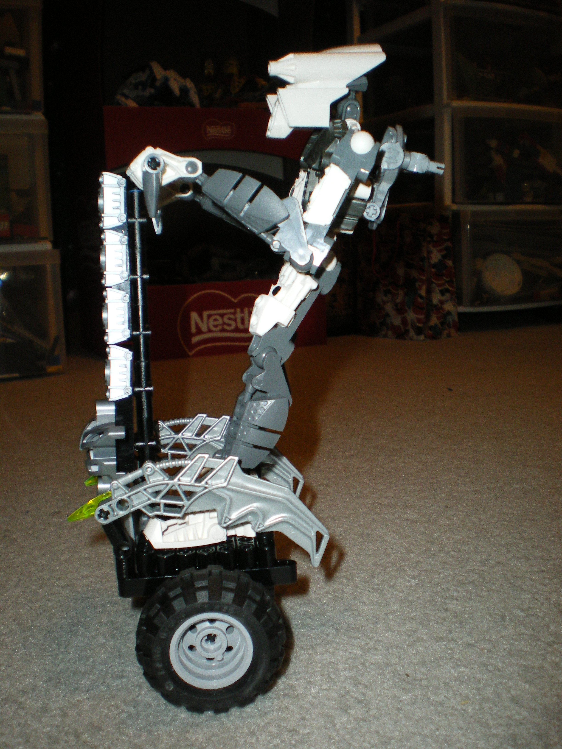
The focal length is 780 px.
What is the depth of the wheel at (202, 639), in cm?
29.7
